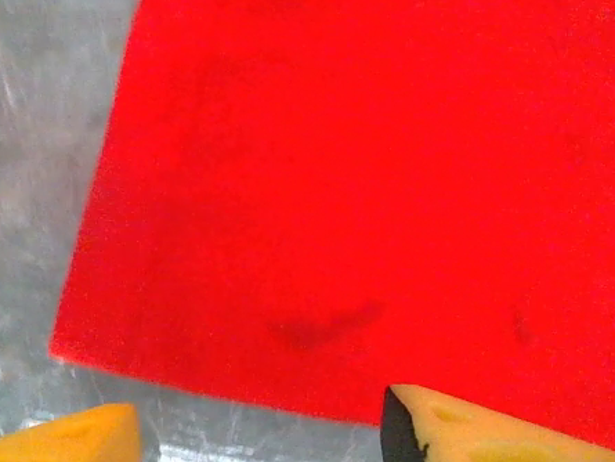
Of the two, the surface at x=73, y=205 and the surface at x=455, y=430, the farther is the surface at x=73, y=205.
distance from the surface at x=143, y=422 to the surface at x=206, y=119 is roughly 9 cm
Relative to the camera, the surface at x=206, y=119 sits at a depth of 14 cm.
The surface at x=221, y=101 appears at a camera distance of 14 cm.
